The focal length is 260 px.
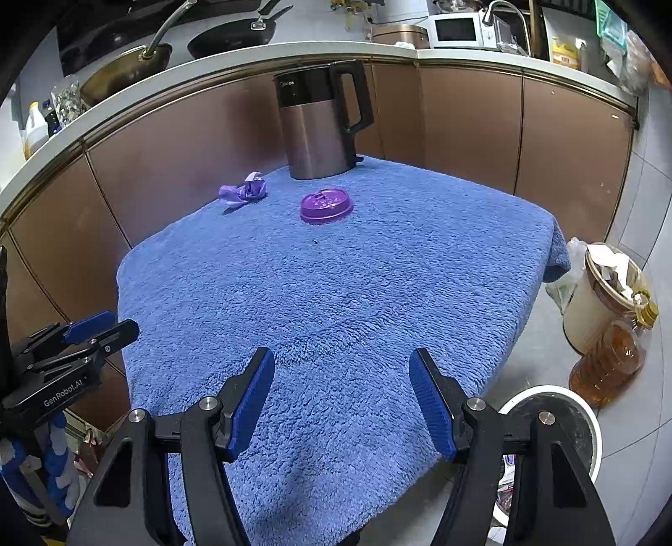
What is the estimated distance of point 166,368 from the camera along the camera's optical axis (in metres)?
0.21

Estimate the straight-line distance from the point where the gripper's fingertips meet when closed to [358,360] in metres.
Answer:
0.07

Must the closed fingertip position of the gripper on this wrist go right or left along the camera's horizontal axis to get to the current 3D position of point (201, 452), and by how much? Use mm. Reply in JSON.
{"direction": "left", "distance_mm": 38}

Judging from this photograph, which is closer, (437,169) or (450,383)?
(450,383)

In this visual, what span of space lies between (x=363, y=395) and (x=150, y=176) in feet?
1.85

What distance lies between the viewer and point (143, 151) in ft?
1.18

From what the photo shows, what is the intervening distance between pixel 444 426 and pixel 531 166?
1.06 m

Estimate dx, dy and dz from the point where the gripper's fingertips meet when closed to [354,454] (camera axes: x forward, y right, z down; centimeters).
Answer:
(1.0, 0.7, 7.0)

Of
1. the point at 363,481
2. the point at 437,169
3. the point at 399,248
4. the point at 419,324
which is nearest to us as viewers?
the point at 363,481

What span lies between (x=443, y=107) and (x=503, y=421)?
3.774ft

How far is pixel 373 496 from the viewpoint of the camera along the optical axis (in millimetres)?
117

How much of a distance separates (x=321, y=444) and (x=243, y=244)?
0.943ft

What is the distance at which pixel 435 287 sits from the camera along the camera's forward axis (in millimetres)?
233

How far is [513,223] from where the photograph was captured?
0.963 ft

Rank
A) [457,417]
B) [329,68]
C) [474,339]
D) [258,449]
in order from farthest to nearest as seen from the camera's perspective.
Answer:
[329,68], [474,339], [258,449], [457,417]

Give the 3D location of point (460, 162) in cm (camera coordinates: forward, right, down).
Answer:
(93.7, 51.1, -52.9)

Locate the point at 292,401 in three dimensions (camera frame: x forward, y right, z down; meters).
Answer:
(0.173, -0.035, 0.084)

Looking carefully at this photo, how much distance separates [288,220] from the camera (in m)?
0.38

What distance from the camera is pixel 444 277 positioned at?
0.793 ft

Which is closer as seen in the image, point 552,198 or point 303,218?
point 303,218

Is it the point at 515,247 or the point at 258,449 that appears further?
the point at 515,247

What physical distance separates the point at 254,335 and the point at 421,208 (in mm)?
277

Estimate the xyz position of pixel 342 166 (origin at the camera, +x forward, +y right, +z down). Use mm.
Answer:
(495, 4, -246)

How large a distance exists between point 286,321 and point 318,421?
0.10 meters

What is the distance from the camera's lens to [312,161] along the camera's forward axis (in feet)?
1.57

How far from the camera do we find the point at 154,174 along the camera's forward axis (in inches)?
15.84

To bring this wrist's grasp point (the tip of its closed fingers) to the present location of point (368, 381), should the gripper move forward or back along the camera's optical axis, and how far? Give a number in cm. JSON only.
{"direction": "forward", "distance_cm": 4.8}
